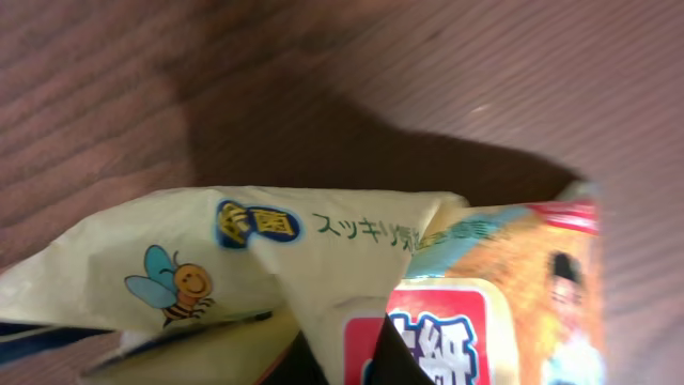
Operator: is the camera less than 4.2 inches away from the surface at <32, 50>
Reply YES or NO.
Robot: NO
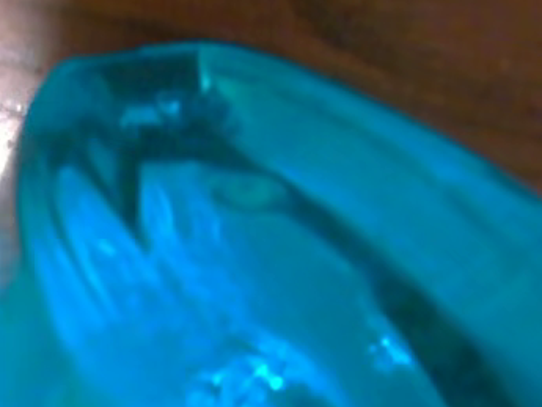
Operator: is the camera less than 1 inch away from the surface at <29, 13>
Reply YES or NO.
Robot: NO
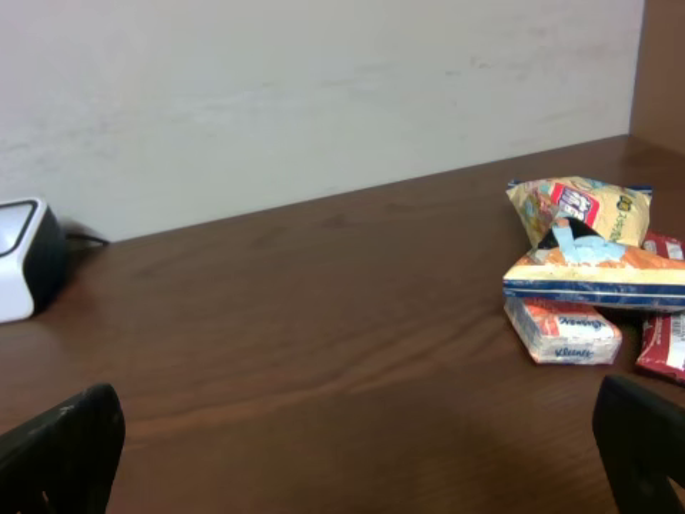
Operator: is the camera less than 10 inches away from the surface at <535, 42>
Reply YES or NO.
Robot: NO
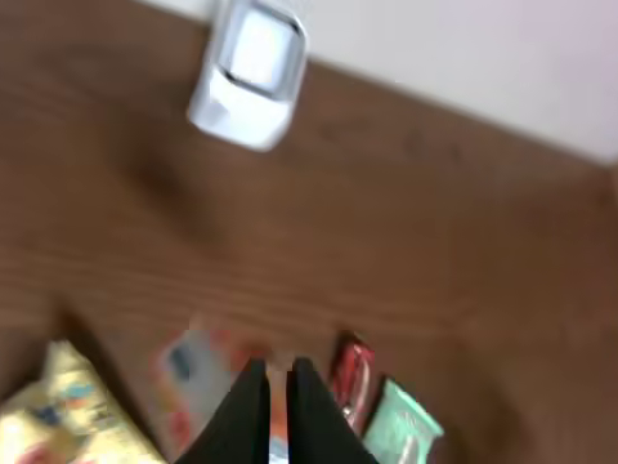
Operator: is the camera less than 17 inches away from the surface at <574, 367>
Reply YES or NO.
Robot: NO
